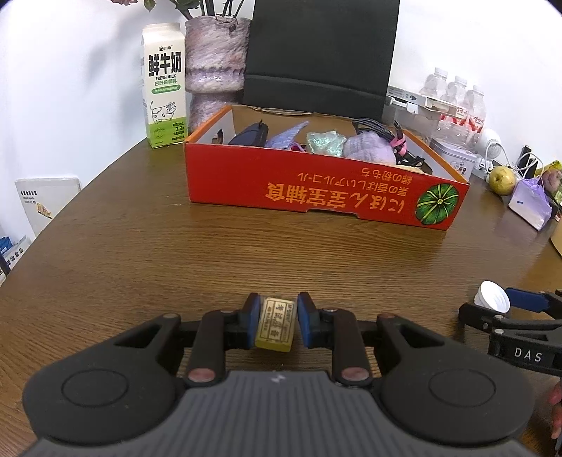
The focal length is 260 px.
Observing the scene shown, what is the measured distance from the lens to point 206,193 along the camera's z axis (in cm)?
27.5

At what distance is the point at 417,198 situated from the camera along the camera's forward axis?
266mm

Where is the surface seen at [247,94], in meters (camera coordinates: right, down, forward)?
(-0.057, -0.250, 0.420)

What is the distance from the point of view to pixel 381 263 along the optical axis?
0.771ft

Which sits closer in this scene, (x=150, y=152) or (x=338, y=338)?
(x=338, y=338)

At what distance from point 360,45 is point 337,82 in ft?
0.272

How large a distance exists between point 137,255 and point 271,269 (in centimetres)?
12.3

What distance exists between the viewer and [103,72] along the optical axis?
1.501ft

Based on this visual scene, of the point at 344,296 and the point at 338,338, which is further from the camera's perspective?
the point at 344,296

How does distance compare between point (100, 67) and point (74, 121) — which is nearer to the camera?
point (100, 67)

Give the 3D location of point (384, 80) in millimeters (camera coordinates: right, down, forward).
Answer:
(186, -272, 379)

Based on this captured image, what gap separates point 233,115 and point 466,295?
1.447 feet

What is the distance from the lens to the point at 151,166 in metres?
0.361

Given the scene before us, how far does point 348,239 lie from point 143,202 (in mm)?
238

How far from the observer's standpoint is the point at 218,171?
257 mm

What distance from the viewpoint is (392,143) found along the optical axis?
304 millimetres

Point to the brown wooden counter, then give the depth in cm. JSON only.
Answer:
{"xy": [246, 253], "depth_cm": 23.0}

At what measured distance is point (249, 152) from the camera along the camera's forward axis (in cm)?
24.2

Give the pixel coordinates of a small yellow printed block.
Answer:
(274, 329)
